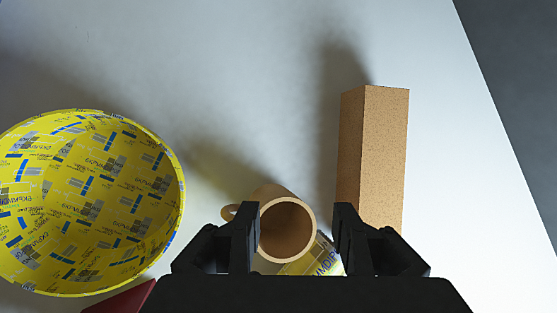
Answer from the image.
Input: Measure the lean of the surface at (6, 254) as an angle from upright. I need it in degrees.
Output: about 4°
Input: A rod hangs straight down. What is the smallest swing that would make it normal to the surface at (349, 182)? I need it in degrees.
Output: about 90°
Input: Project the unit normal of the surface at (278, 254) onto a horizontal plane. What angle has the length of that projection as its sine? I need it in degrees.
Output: about 90°
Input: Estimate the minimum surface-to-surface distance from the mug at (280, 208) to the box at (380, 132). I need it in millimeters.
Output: about 61mm
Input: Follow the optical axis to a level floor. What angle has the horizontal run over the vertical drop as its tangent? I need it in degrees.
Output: about 12°
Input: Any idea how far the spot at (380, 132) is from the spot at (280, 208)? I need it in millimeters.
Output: about 172mm
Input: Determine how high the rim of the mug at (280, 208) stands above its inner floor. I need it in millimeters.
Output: about 88mm
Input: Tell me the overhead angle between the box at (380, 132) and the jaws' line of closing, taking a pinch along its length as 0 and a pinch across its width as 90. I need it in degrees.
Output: about 88°
